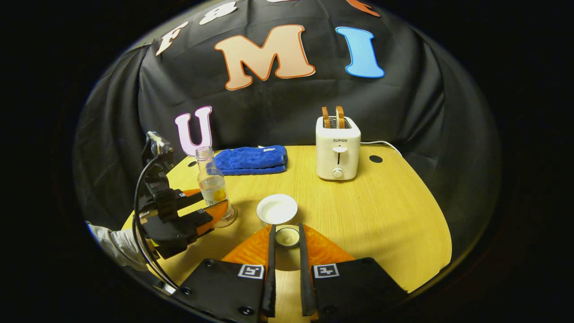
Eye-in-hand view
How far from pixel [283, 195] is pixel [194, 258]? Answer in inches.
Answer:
11.8 inches
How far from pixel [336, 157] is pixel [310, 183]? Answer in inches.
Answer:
5.0 inches
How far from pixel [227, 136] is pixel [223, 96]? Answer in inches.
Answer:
10.0 inches
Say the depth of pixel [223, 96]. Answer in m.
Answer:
About 0.574 metres from the camera.
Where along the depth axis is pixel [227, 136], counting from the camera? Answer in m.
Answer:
That's 0.732 metres.
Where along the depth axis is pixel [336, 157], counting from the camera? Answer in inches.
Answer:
The camera is 15.1 inches from pixel [336, 157].
